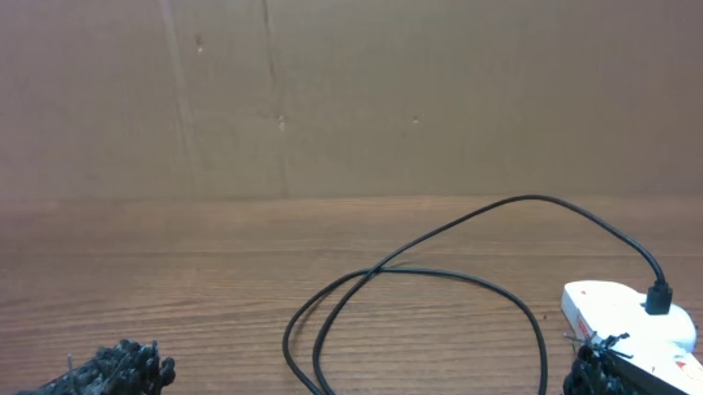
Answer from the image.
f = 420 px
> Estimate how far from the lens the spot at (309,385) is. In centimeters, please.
About 31.2cm.
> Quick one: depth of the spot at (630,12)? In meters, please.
About 0.500m.
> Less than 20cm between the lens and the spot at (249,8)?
No.
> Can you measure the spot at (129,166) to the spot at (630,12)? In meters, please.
About 0.722m.
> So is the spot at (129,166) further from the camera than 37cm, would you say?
Yes.
